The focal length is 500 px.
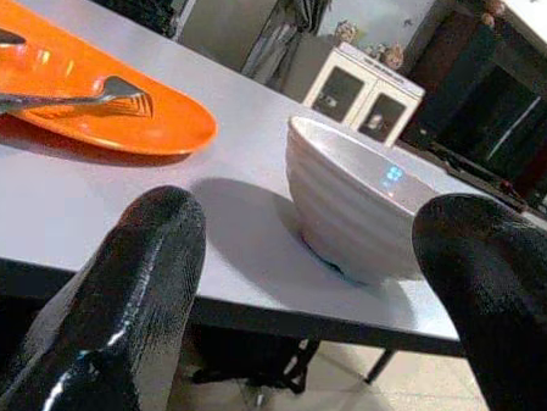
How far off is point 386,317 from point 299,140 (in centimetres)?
11.8

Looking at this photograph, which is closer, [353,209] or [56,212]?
[56,212]

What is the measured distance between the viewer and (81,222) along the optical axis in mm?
216

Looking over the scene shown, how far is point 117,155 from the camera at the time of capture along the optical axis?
295 millimetres

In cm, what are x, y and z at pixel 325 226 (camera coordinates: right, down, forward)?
(3.1, 1.2, 30.2)

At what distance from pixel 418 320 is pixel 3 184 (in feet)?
0.793

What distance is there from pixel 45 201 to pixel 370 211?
6.40 inches

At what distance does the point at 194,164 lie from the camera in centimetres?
35.1

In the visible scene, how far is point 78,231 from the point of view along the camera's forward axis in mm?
210

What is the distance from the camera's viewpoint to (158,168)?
1.024 feet

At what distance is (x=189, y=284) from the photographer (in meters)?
0.094

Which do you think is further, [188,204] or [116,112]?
[116,112]

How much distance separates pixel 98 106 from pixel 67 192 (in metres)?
0.126

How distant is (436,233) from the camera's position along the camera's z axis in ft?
0.316

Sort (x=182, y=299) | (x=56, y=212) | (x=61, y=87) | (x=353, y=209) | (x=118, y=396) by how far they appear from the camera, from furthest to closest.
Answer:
(x=61, y=87) > (x=353, y=209) > (x=56, y=212) > (x=182, y=299) > (x=118, y=396)

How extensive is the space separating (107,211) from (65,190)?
0.022 metres

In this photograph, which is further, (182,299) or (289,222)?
(289,222)

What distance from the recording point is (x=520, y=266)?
74 millimetres

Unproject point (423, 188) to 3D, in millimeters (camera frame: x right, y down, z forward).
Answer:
(120, -14, 394)

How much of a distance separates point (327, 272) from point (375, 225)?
0.161 ft

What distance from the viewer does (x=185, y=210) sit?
89mm

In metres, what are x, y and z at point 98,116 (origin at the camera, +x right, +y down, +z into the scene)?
(-0.116, -0.059, 0.320)

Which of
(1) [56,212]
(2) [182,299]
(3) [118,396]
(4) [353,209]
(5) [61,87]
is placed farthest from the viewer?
(5) [61,87]
